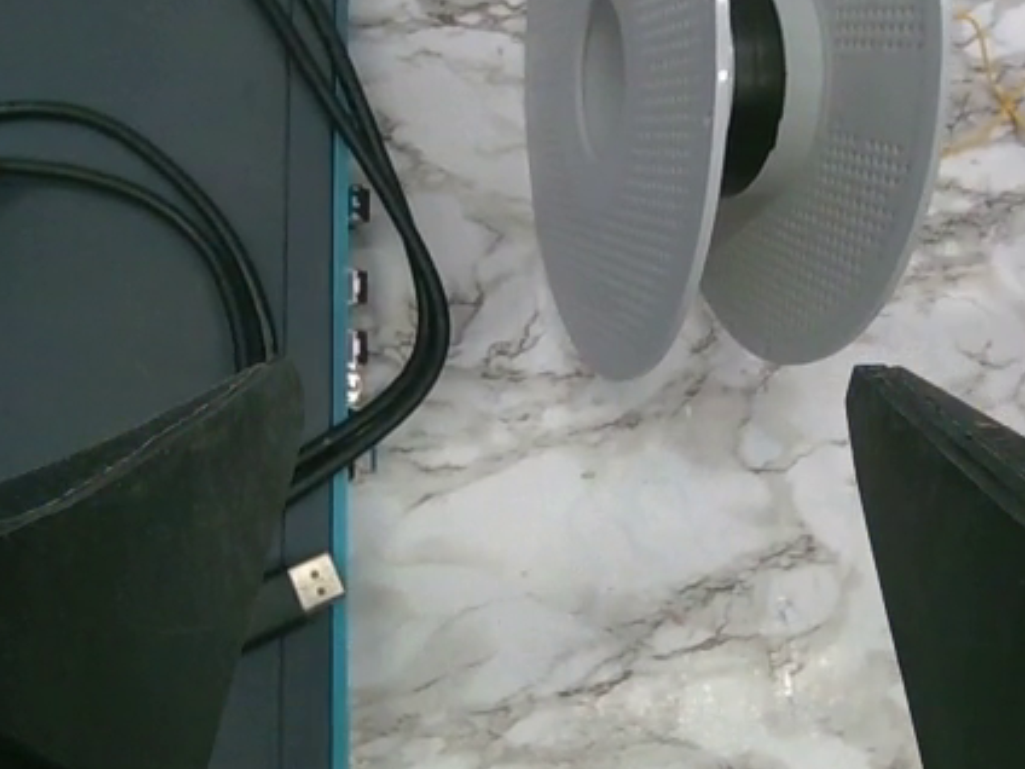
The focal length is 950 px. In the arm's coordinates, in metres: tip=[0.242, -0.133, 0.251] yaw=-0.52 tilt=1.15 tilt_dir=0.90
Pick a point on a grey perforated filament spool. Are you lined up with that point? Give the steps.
Grey perforated filament spool: at (777, 153)
Spot straight below the gripper: (413, 467)
Gap right in the image ≈ 0.096 m
Gap up in the image ≈ 0.094 m
Image right, in the arm's axes = (cos(yaw), sin(yaw)) = (cos(-0.52), sin(-0.52)) = (0.868, -0.497)
Image up, in the arm's axes = (-sin(yaw), cos(yaw)) = (0.497, 0.868)
Move = gap right × image right + gap up × image up = 0.096 × (0.868, -0.497) + 0.094 × (0.497, 0.868) = (0.130, 0.034) m
New position = tip + move = (0.242, -0.133) + (0.130, 0.034) = (0.372, -0.099) m
Distance to move = √(0.130² + 0.034²) = 0.134 m
Lined up (within 0.02 m)? 0.134 ≥ 0.02, so no
